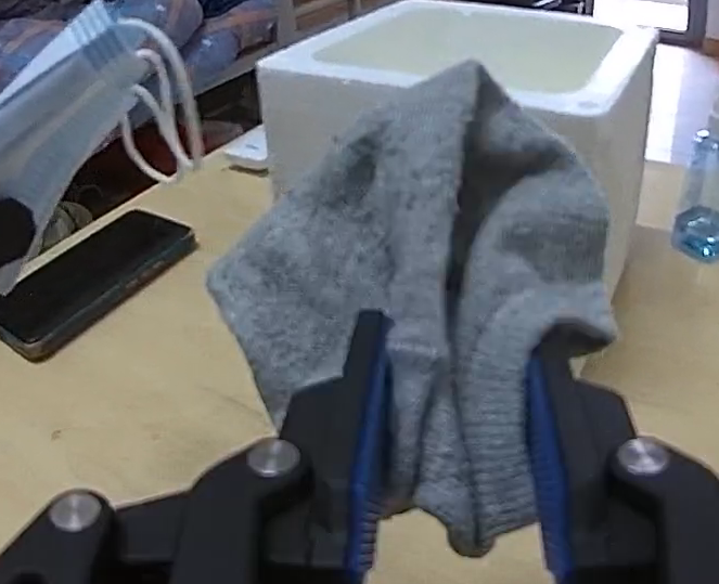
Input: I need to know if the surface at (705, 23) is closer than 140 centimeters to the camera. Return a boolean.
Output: false
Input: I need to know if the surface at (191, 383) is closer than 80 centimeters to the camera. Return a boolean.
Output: true
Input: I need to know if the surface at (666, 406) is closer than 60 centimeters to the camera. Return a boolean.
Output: true
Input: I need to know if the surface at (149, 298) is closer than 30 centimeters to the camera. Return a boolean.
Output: false
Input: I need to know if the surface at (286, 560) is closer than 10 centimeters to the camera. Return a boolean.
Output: true
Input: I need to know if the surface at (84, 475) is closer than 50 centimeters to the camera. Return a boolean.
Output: true
